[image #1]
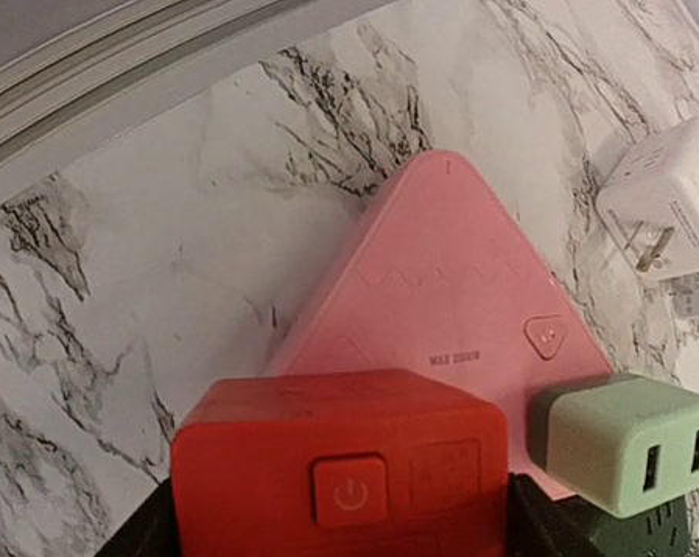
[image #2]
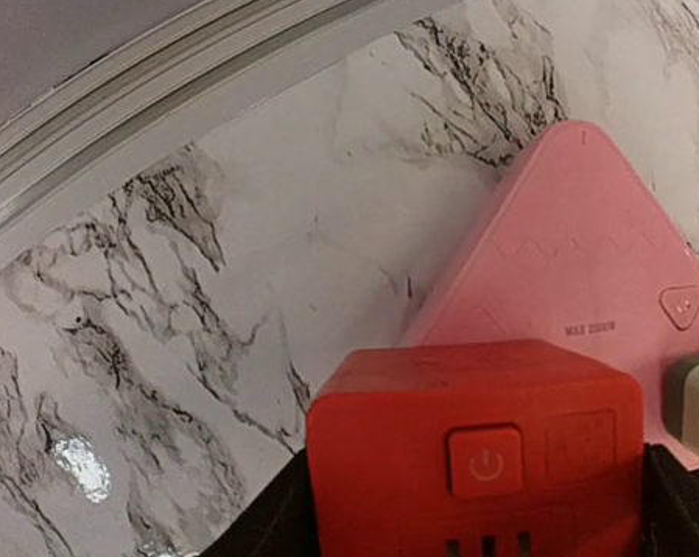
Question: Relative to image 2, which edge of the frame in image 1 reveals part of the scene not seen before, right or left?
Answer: Right.

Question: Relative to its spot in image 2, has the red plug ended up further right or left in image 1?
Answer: Left.

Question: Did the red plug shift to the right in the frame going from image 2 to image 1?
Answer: No.

